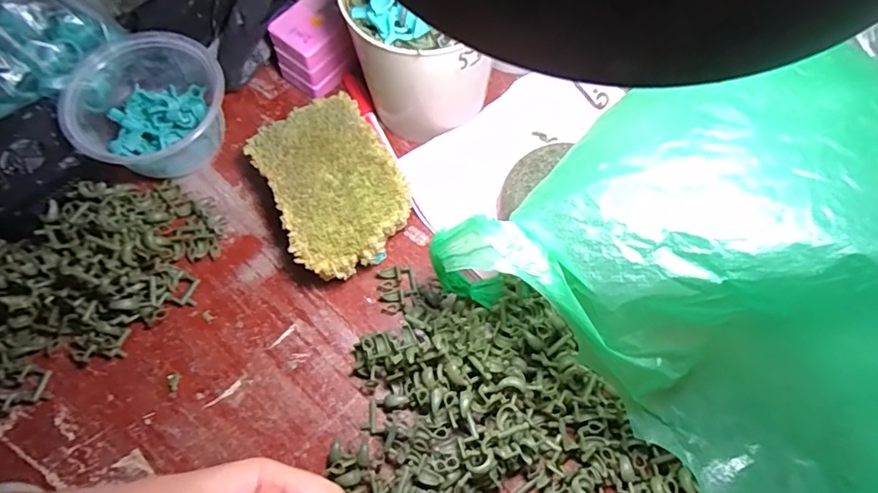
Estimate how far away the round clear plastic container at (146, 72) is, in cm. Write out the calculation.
Endpoints: (57, 104), (222, 104)
Physical size ≈ 13.1 cm
Size in the image = 222 - 57 = 165 px
Focal length ≈ 520 px
Depth = focal length × physical size / size in the image = 520 × 13.1 / 165 = 41.3 cm
